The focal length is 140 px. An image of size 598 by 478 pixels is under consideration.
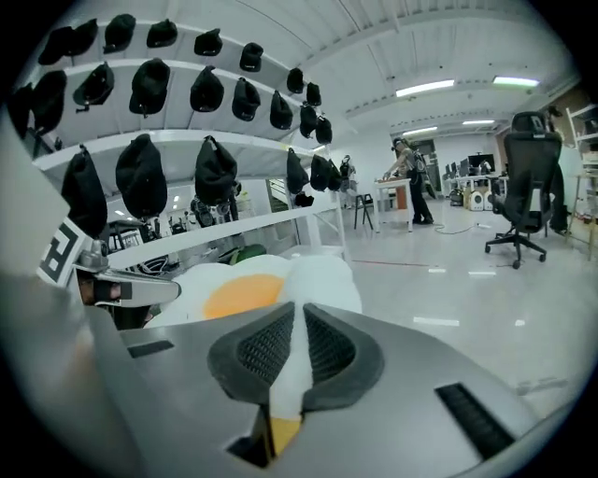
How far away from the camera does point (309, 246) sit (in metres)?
1.559

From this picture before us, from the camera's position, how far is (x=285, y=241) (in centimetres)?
160.2

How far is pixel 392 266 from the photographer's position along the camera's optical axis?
1.096 m

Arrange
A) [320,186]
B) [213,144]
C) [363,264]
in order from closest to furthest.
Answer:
1. [213,144]
2. [320,186]
3. [363,264]

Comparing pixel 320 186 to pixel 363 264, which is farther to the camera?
pixel 363 264

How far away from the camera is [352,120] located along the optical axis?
3163 millimetres

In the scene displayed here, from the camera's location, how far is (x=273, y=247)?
1.486m

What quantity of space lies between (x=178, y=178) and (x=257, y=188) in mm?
2942

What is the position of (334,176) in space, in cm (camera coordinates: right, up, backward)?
(28.4, 48.3, -111.9)

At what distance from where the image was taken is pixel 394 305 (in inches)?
27.23

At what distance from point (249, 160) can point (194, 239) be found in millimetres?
659

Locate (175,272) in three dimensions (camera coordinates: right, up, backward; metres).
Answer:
(-1.524, -0.456, -1.354)

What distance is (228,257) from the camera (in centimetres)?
89.5

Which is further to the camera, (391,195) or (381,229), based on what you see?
(391,195)

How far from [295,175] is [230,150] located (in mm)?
369

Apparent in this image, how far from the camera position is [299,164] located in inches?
29.39

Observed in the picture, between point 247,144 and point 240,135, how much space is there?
49 millimetres

